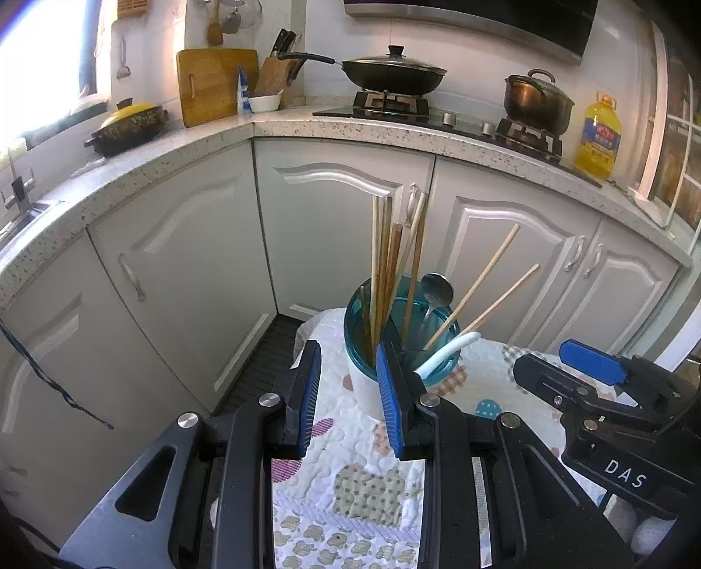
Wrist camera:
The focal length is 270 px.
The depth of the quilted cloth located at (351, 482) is 24.5cm.
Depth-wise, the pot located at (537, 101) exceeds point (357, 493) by 22.7cm.
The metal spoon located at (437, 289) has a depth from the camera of 27.5cm.
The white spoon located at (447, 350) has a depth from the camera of 24.2cm.
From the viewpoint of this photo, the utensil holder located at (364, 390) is 26.4cm away.
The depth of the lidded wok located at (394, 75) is 55.9cm.
